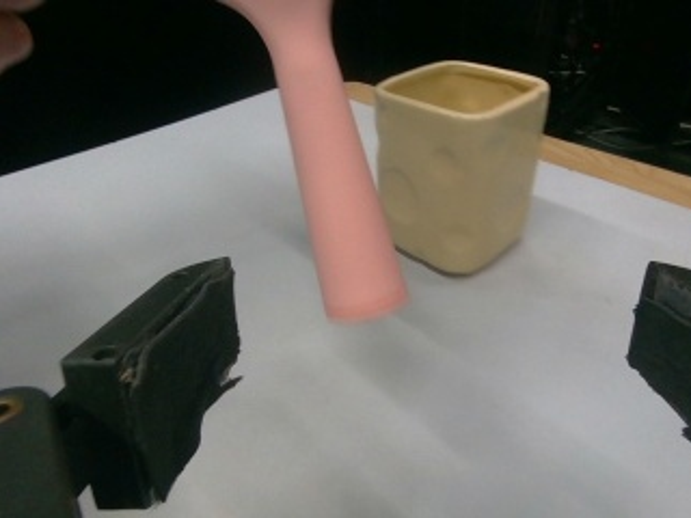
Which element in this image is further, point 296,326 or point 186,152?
point 186,152

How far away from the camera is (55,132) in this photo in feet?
2.099

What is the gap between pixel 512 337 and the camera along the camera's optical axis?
258mm

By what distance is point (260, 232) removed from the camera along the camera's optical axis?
1.205 feet

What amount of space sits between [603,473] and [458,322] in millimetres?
106

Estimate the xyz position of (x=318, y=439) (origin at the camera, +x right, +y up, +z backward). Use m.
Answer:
(-0.012, -0.085, -0.223)

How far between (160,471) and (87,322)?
0.270 metres

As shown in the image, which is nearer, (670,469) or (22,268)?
(670,469)

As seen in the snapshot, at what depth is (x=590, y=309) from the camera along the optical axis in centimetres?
26.8

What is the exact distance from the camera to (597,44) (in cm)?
164.0

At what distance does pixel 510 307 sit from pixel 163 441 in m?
0.243

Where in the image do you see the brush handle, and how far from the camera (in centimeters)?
(333,162), 15.1 centimeters

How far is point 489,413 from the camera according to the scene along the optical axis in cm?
22.3

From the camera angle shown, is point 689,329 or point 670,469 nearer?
point 689,329

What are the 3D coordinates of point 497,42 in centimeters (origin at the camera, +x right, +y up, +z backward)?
(48.9, 69.7, -146.2)

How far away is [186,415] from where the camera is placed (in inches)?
3.00

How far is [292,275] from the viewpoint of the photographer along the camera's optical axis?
0.321 metres

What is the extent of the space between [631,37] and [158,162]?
5.601 ft
